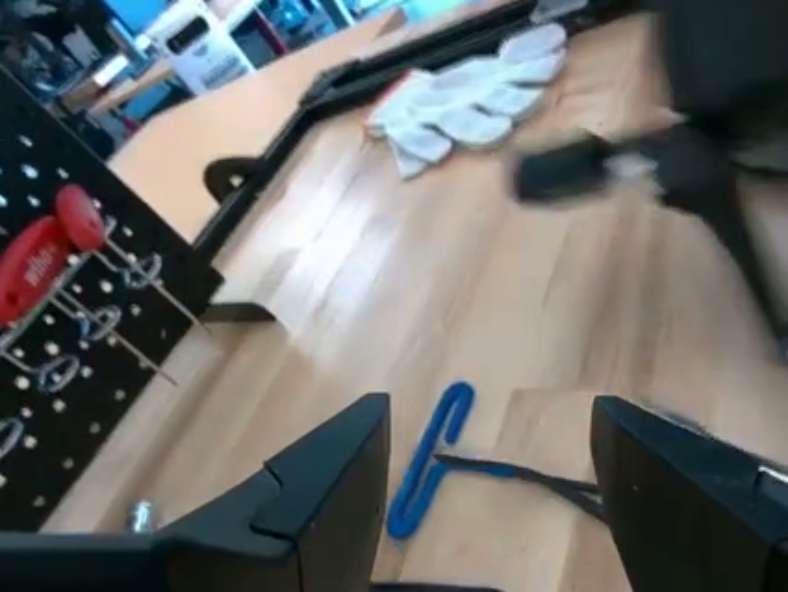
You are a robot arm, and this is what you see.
Prompt: Say the move that gets the fingers lined up with the blue-handled hex key at (432, 451).
Response: 1.3 cm left, 9.7 cm down.

Prompt: Quick check: fingertips to the blue-handled hex key at (432, 451), along the approach axis, how far?
Response: 14.5 cm.

